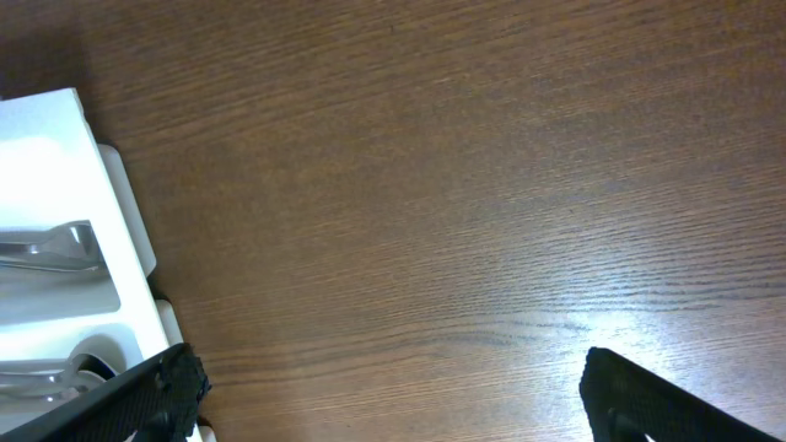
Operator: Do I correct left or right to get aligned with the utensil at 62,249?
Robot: left
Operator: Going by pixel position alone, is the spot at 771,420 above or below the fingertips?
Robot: below
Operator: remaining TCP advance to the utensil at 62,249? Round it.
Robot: 15 cm
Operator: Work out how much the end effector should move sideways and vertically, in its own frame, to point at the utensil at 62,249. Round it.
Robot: left 22 cm, then down 5 cm
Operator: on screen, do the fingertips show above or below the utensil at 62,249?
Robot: below
